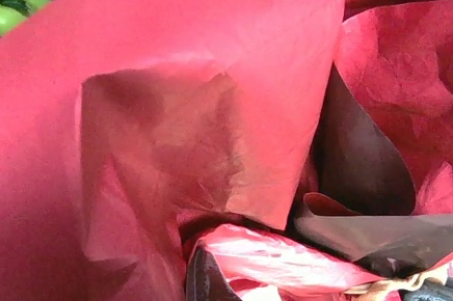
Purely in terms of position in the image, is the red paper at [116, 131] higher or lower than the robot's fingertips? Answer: higher
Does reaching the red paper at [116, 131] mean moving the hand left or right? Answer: left
